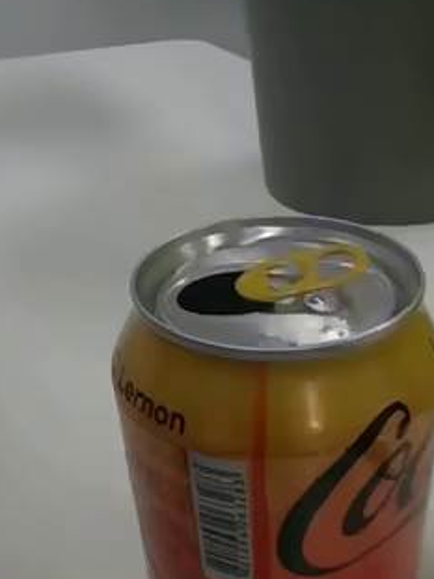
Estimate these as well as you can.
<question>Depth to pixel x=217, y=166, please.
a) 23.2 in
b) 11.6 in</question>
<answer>a)</answer>
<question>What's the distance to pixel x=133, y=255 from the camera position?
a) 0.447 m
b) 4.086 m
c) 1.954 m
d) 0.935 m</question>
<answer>a)</answer>
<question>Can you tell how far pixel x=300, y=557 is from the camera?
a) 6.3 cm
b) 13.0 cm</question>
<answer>b)</answer>
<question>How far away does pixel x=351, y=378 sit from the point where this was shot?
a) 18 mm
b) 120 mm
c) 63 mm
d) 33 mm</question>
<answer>b)</answer>
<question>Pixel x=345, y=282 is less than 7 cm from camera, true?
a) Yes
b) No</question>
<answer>b)</answer>
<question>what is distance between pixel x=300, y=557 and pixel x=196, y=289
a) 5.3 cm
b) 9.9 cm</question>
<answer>a)</answer>
